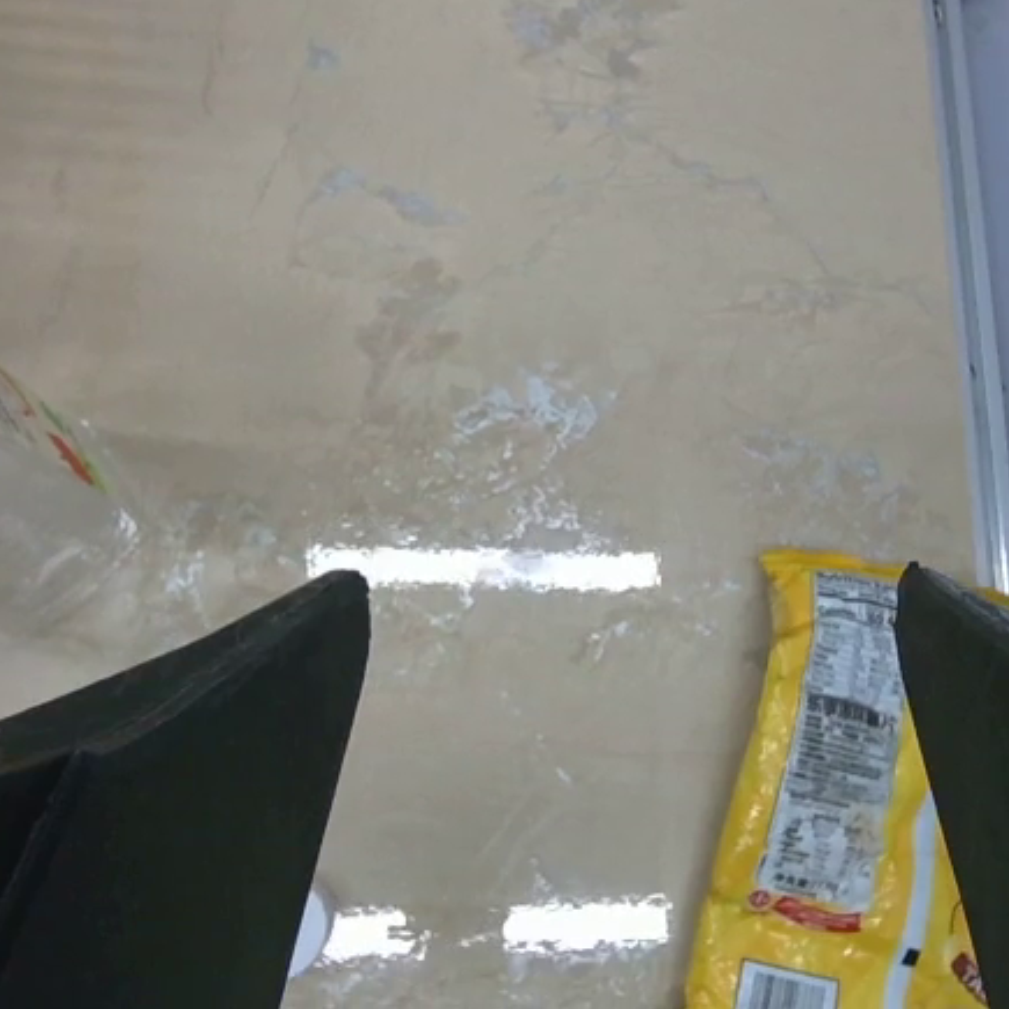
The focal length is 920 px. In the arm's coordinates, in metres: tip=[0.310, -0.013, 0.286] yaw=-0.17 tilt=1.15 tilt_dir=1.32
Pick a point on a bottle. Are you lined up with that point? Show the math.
Bottle: at (8, 513)
Spot straight below the gripper: (524, 669)
Error right in the image ≈ -0.173 m
Error up in the image ≈ 0.039 m
Image right, in the arm's axes = (cos(yaw), sin(yaw)) = (cos(-0.17), sin(-0.17)) = (0.986, -0.169)
Image up, in the arm's axes = (-sin(yaw), cos(yaw)) = (0.169, 0.986)
Move = error right × image right + error up × image up = -0.173 × (0.986, -0.169) + 0.039 × (0.169, 0.986) = (-0.164, 0.068) m
New position = tip + move = (0.310, -0.013) + (-0.164, 0.068) = (0.146, 0.055) m
Length of the move = √((-0.164)² + 0.068²) = 0.178 m
Lined up (within 0.02 m)? 0.178 ≥ 0.02, so no
